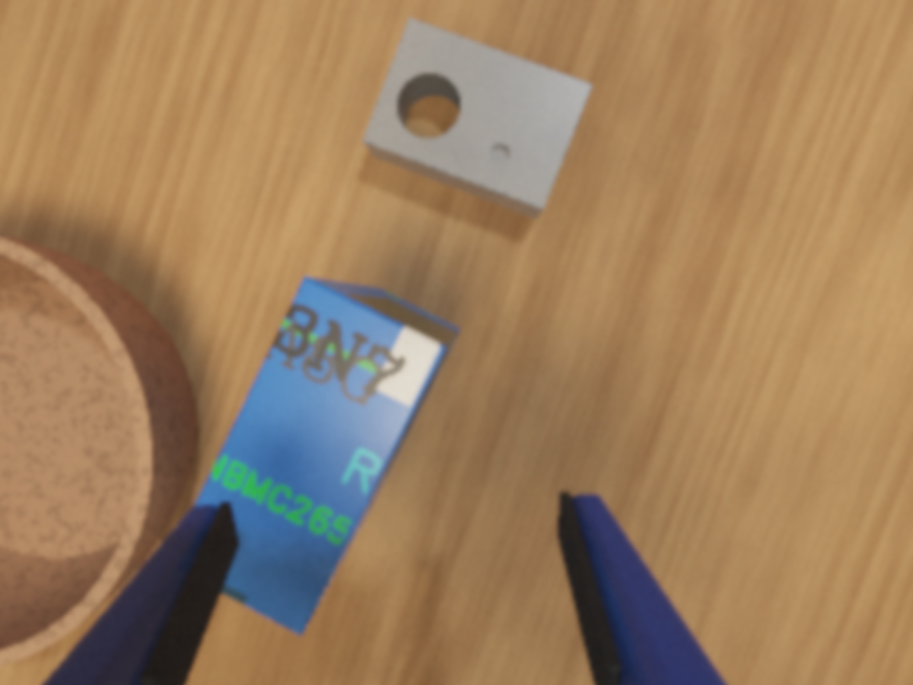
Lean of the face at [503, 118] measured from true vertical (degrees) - 90°
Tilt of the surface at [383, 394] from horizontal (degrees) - 0°
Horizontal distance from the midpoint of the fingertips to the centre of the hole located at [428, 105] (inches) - 4.4 inches
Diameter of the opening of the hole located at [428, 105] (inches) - 0.9 inches
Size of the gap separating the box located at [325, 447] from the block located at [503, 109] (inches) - 1.9 inches
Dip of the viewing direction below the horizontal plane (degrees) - 86°
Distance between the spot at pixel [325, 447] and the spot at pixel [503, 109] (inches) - 5.7 inches
